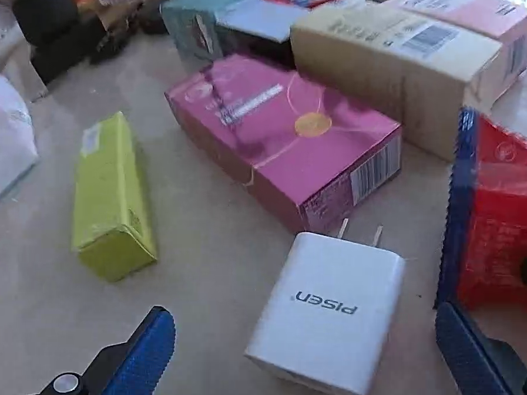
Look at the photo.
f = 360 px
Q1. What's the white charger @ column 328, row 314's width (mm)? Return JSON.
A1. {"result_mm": 35}

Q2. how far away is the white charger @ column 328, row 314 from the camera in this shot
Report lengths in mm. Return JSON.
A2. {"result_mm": 97}

